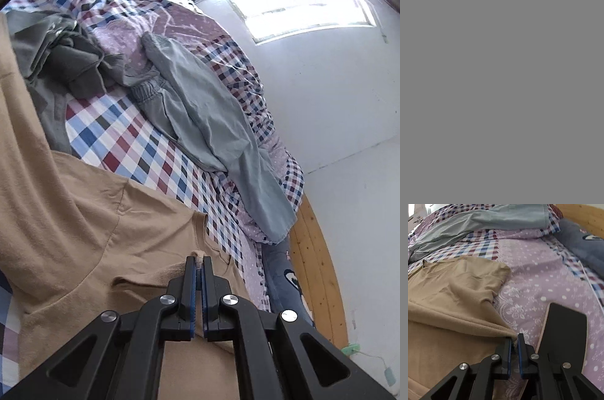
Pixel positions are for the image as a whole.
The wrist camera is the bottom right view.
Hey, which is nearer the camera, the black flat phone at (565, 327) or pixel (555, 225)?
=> black flat phone at (565, 327)
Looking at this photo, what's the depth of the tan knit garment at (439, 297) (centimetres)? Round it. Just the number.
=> 18
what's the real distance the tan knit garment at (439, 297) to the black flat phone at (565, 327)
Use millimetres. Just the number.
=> 236
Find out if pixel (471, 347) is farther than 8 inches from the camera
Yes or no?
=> No
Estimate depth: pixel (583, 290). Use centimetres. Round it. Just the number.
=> 18
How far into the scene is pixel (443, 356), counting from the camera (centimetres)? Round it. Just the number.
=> 11
